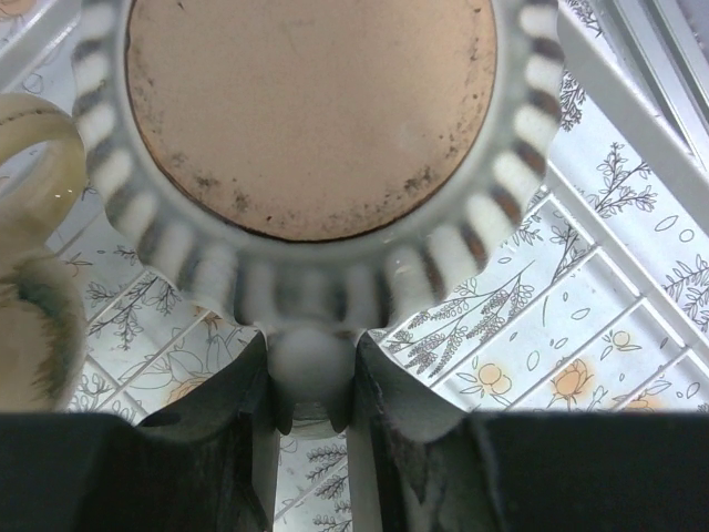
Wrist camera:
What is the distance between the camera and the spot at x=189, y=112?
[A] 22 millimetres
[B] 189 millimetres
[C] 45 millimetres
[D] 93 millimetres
D
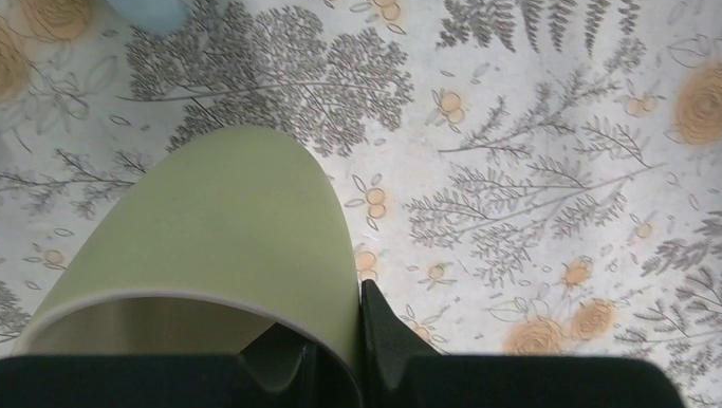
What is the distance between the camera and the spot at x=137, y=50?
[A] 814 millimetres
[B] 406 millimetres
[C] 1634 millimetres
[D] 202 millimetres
D
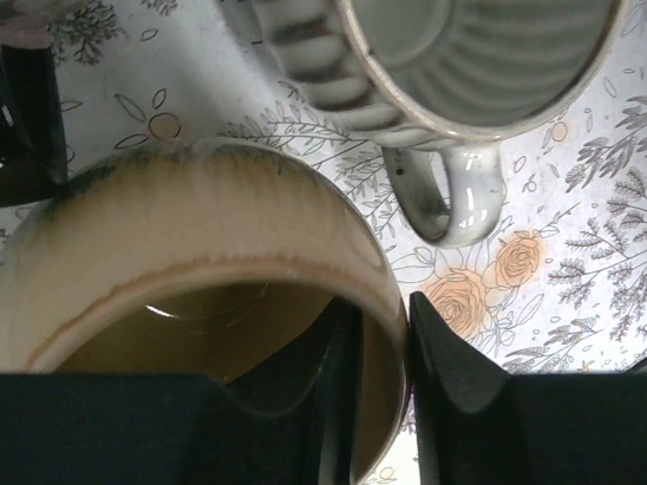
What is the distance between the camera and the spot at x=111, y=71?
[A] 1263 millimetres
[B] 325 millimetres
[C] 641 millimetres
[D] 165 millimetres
D
